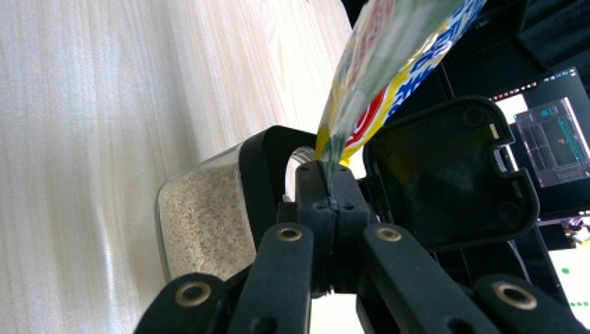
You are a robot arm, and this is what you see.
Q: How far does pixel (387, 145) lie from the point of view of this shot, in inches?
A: 7.0 inches
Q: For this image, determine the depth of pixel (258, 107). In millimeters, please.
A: 271 millimeters
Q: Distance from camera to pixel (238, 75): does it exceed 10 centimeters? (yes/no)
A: yes
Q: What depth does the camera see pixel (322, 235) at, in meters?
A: 0.078 meters
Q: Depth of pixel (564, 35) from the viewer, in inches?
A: 69.6 inches
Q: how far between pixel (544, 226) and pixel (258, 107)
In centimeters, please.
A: 182.0 centimeters
